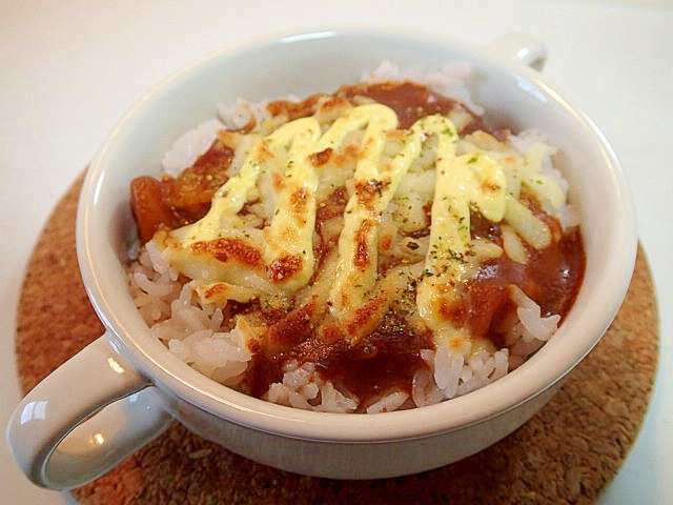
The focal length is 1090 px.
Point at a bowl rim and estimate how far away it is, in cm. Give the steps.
Pixel: (342, 423)
Edge pixels: (85, 280), (619, 301)
Apparent span = √((619 − 85)² + (301 − 280)²) = 534 px
Real span ≈ 11.7 cm
Distance = focal length × real span / apparent span = 1090 × 11.7 / 534 = 23.9 cm
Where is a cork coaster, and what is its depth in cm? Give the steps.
Pixel: (489, 473)
Edge pixels: (21, 379), (631, 442)
Apparent span = √((631 − 21)² + (442 − 379)²) = 613 px
Real span ≈ 16.1 cm
Distance = focal length × real span / apparent span = 1090 × 16.1 / 613 = 28.6 cm
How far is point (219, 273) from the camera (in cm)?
27.7
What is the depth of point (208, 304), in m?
0.271
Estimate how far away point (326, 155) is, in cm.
29.9
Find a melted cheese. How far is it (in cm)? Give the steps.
Pixel: (360, 236)
Edge pixels: (155, 239), (562, 192)
Apparent span = √((562 − 155)² + (239 − 192)²) = 410 px
Real span ≈ 10.7 cm
Distance = focal length × real span / apparent span = 1090 × 10.7 / 410 = 28.4 cm
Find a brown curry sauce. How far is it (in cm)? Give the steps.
Pixel: (392, 332)
Edge pixels: (137, 219), (572, 301)
Apparent span = √((572 − 137)² + (301 − 219)²) = 443 px
Real span ≈ 11.1 cm
Distance = focal length × real span / apparent span = 1090 × 11.1 / 443 = 27.3 cm
